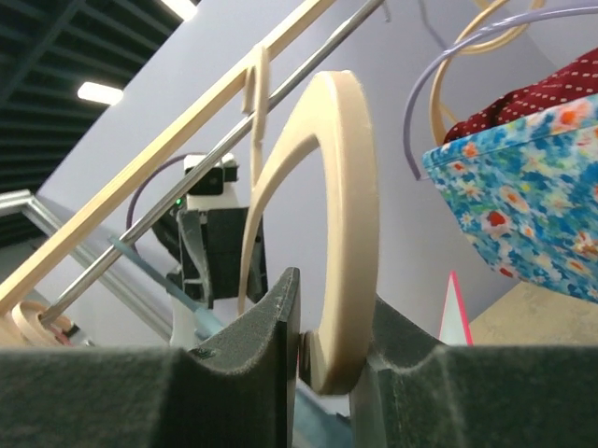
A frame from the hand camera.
In this image, the depth of the spot at column 206, row 292 is roughly 39.5cm.
The spot at column 363, row 166 is at a depth of 7.8cm.
A string stretched from the spot at column 206, row 292 to the spot at column 363, row 166 would measure 34.1cm.
The estimated depth of the spot at column 405, row 98 from the camera is 84.0cm.
The depth gap between the spot at column 528, row 396 and the farther spot at column 348, row 277 is 4.7cm.
